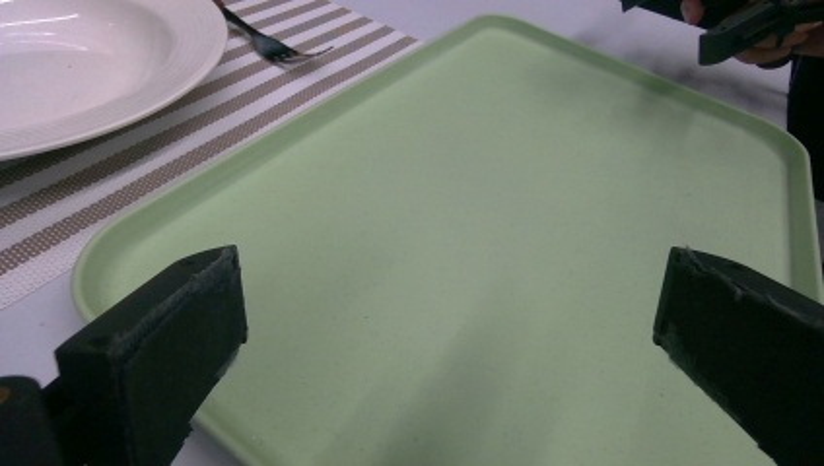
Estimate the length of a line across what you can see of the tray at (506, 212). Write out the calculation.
Real span: about 35.4 cm
Opposite edges: (92, 240), (815, 240)
Apparent span = 815 - 92 = 723 px
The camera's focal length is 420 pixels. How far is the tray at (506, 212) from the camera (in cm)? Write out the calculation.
Distance from the camera = focal length * real span / apparent span = 420 * 35.4 / 723 = 20.6 cm
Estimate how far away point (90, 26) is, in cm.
26.0
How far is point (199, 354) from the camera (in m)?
0.073
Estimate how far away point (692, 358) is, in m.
0.079
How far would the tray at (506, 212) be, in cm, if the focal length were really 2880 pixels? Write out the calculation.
Distance from the camera = focal length * real span / apparent span = 2880 * 35.4 / 723 = 141.0 cm
